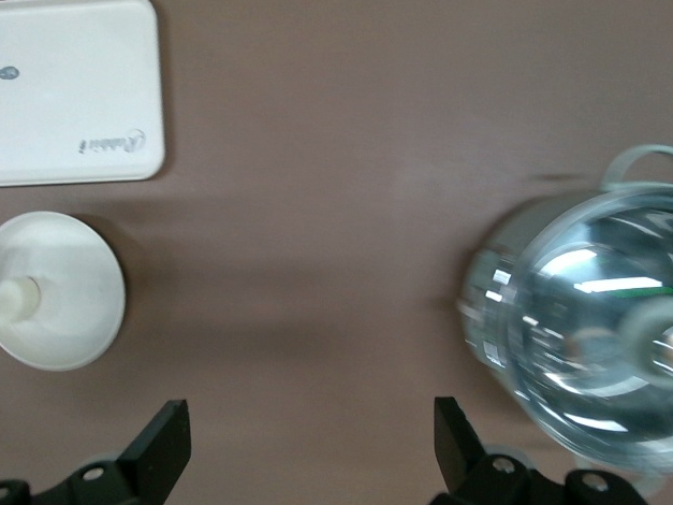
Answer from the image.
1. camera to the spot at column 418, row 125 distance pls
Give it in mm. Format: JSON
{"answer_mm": 471}
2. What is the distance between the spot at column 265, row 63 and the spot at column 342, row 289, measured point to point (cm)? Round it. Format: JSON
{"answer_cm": 28}
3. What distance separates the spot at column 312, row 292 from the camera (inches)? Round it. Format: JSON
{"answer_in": 20}
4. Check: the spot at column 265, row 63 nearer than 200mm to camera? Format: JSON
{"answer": false}
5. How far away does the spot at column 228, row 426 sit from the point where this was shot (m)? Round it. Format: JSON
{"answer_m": 0.53}
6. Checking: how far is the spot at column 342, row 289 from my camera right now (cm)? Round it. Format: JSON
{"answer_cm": 50}
